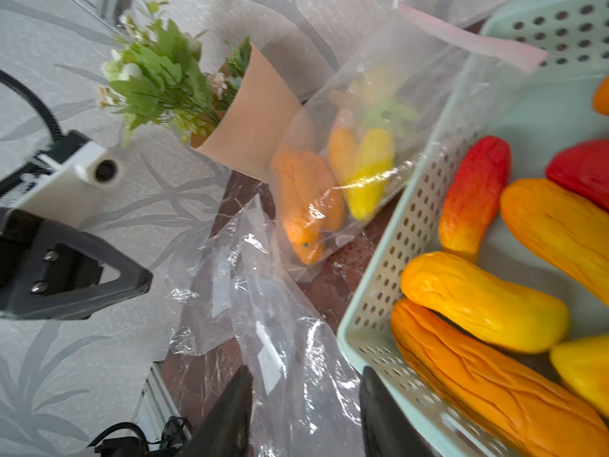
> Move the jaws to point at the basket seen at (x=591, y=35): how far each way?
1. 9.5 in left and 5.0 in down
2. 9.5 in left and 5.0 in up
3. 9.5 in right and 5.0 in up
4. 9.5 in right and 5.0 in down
3
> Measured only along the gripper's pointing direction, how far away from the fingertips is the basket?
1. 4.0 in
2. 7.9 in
2
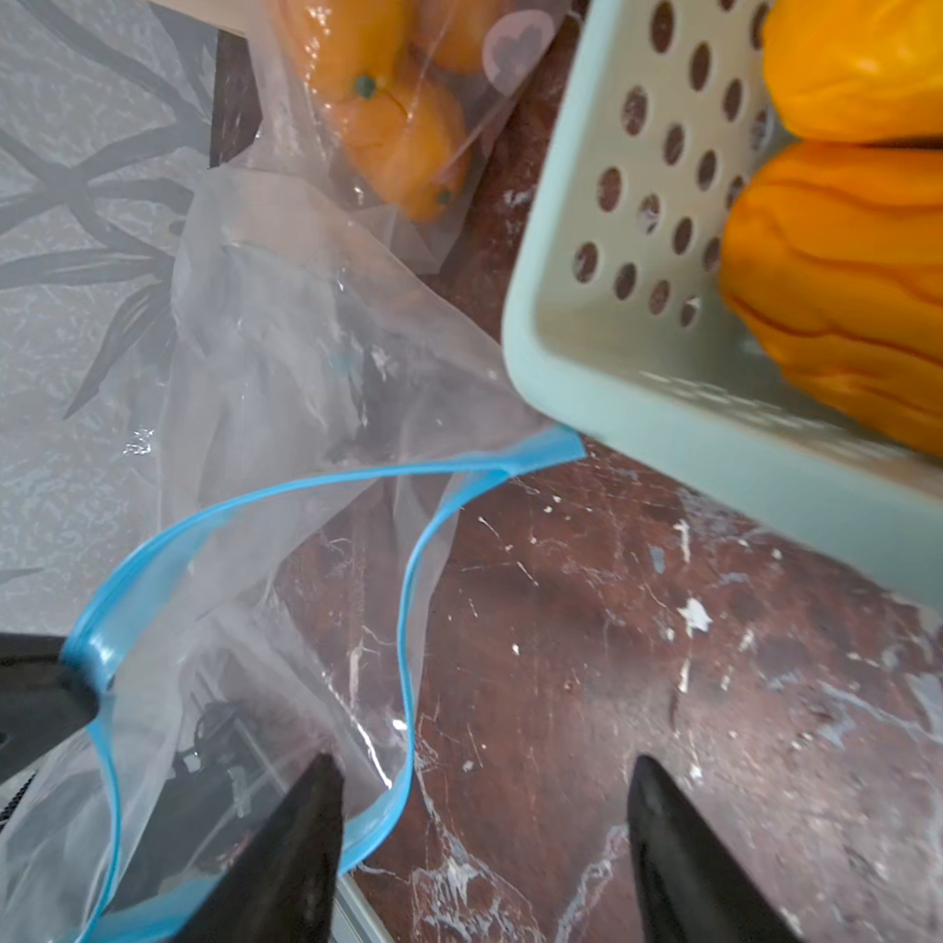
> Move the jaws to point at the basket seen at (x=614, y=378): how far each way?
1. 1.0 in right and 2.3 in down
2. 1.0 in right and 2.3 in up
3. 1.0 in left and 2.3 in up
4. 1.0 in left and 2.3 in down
2
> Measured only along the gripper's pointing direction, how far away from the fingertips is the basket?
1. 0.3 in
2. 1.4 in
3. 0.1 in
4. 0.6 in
2
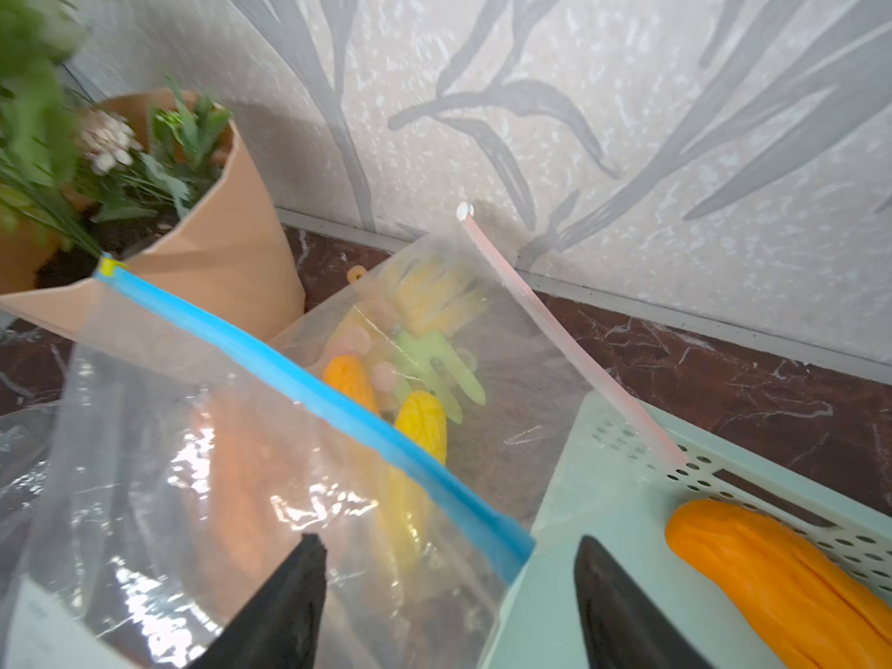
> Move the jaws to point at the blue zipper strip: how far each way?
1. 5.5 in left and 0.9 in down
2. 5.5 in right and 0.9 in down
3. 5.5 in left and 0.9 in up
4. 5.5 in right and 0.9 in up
3
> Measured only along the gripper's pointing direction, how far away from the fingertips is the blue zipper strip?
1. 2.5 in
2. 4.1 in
2
